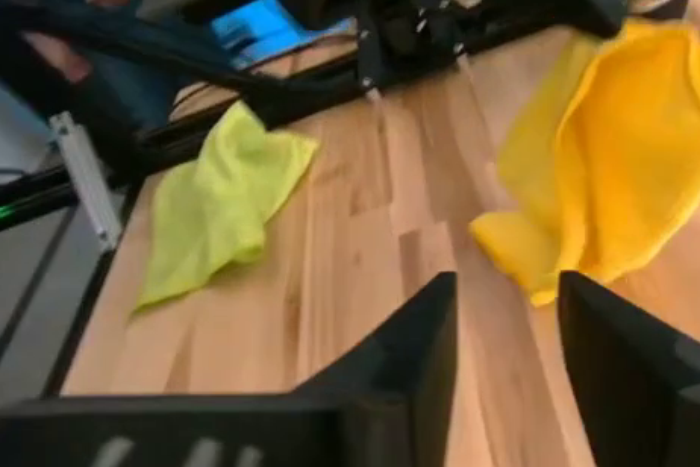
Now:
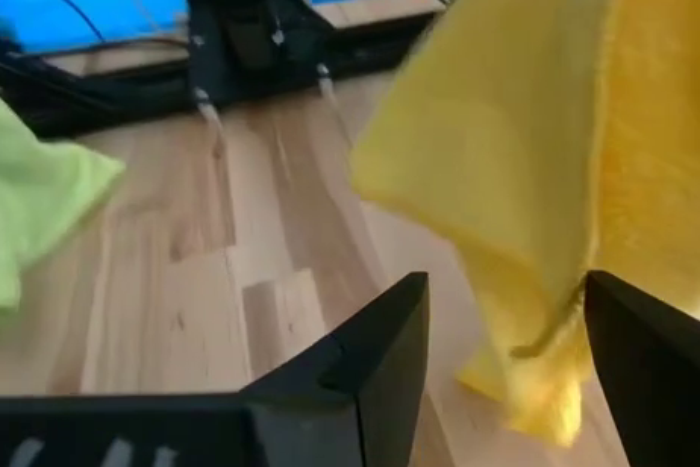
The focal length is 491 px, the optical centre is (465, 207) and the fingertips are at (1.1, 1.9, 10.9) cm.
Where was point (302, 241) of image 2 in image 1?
[439, 199]
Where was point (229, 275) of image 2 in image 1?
[389, 225]
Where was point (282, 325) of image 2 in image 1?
[425, 262]
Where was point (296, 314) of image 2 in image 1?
[435, 255]
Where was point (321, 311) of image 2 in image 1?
[453, 253]
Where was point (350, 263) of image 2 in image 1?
[475, 215]
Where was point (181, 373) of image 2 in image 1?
[358, 297]
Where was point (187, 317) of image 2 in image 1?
[362, 257]
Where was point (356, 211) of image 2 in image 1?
[481, 169]
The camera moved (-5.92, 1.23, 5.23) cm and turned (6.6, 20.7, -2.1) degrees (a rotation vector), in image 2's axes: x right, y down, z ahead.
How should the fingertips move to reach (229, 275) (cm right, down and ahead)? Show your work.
Same point in image 1: (389, 225)
Lens distortion: small
Corrected for the turn = (389, 225) rotated by (-6.6, -20.7, 2.1) degrees = (183, 282)
Shift in x = 183 - 229 = -46 px
Pixels from centre = 183 - 465 = -282 px
Depth = (focal length * move right - pixels from centre * move ahead) / shift = (491 * (-5.92) - (-282) * 5.23) / (-46) = (-2906.72 - (-1474.86)) / (-46) = -1431.86 / (-46) = 31.1 cm
Right of the camera = (x - centre x) * depth / focal length = (229 - 465) * 31.1 / 491 = -14.9 cm
Down from the camera = (y - centre y) * depth / focal length = (275 - 207) * 31.1 / 491 = 4.3 cm
From the fingertips = (right, down, depth) - fingertips = (-14.9, 4.3, 31.1) - (1.1, 1.9, 10.9) = (-16.0, 2.4, 20.2) cm
Between the fingers? no
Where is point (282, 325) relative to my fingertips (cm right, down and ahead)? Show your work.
Same point in image 1: (425, 262)
Lens distortion: small
Corrected for the turn = (425, 262) rotated by (-6.6, -20.7, 2.1) degrees = (226, 325)
Shift in x = 226 - 282 = -56 px
Pixels from centre = 226 - 465 = -239 px
Depth = (focal length * move right - pixels from centre * move ahead) / shift = (491 * (-5.92) - (-239) * 5.23) / (-56) = (-2906.72 - (-1249.97)) / (-56) = -1656.75 / (-56) = 29.6 cm
Right of the camera = (x - centre x) * depth / focal length = (282 - 465) * 29.6 / 491 = -11.0 cm
Down from the camera = (y - centre y) * depth / focal length = (325 - 207) * 29.6 / 491 = 7.1 cm
From the fingertips = (right, down, depth) - fingertips = (-11.0, 7.1, 29.6) - (1.1, 1.9, 10.9) = (-12.1, 5.2, 18.7) cm
Between the fingers? no
